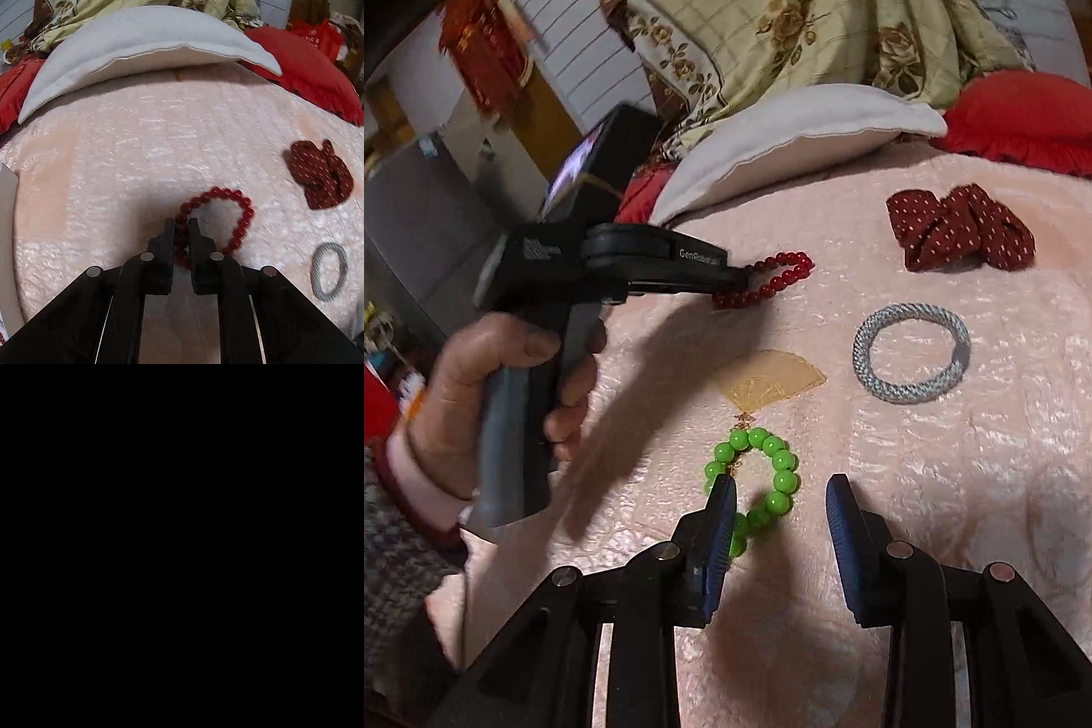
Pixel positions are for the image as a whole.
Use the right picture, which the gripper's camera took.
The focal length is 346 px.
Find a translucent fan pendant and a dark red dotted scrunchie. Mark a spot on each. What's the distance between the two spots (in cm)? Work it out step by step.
Translucent fan pendant: pixel (772, 382), depth ≈ 17.7 cm
Dark red dotted scrunchie: pixel (957, 229), depth ≈ 16.0 cm
Offset in the image plane ≈ 13.6 cm
Depth offset = 17.7 − 16.0 = 1.7 cm
Straight-line distance = √(offset in the image plane² + depth offset²) = √(13.6² + 1.7²) = 13.7 cm
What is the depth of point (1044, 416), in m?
0.105
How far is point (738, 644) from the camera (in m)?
0.102
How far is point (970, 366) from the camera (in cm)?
13.3
